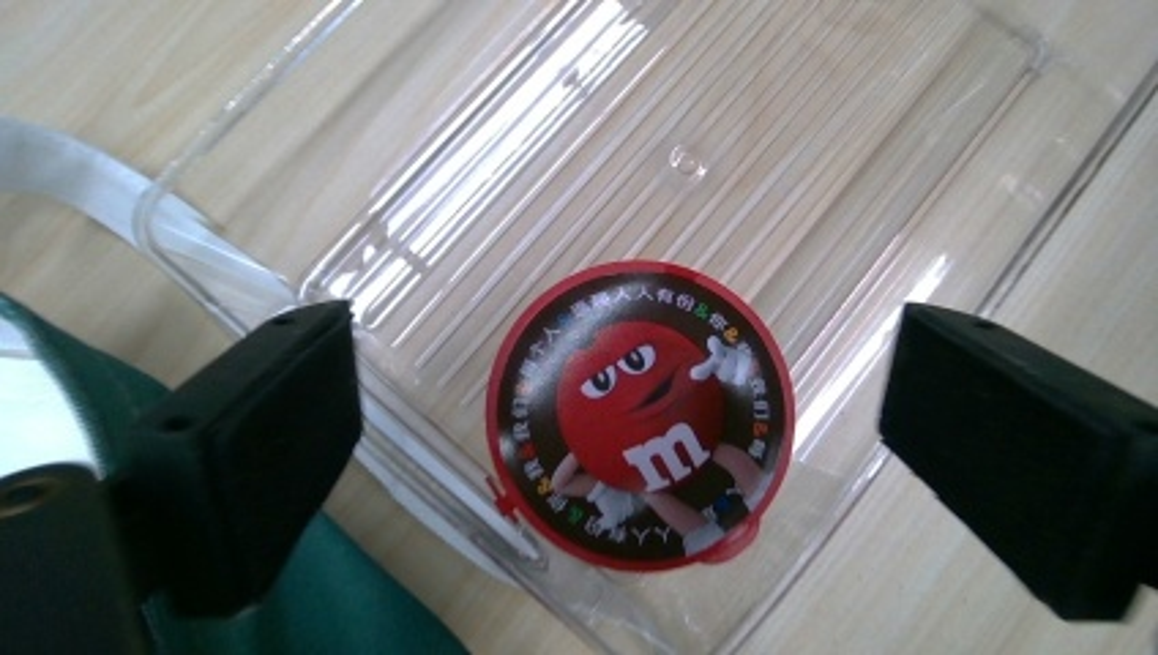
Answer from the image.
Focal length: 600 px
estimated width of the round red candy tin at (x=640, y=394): 6cm.
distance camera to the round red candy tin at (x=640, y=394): 11cm.
